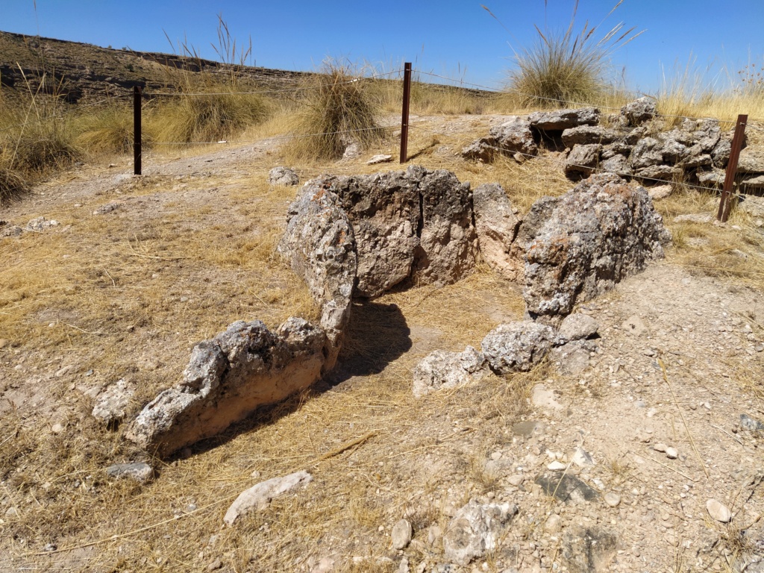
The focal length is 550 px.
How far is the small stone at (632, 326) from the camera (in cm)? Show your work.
Endpoints: (628, 317), (642, 334)
True size ~ 13.3 cm
Size in pixels = sqrt((642 - 628)**2 + (334 - 317)**2) = 22 px
Depth = focal length * true size / size in pixels = 550 * 13.3 / 22 = 332.5 cm
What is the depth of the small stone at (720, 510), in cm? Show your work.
Endpoints: (705, 503), (730, 519)
True size ~ 11.2 cm
Size in pixels = sqrt((730 - 705)**2 + (519 - 503)**2) = 30 px
Depth = focal length * true size / size in pixels = 550 * 11.2 / 30 = 205.3 cm
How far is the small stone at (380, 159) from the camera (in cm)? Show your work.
Endpoints: (366, 162), (392, 157)
True size ~ 33.4 cm
Size in pixels = sqrt((392 - 366)**2 + (162 - 157)**2) = 26 px
Depth = focal length * true size / size in pixels = 550 * 33.4 / 26 = 706.5 cm
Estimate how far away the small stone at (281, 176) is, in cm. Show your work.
Endpoints: (268, 175), (299, 178)
True size ~ 35.5 cm
Size in pixels = sqrt((299 - 268)**2 + (178 - 175)**2) = 31 px
Depth = focal length * true size / size in pixels = 550 * 35.5 / 31 = 629.8 cm
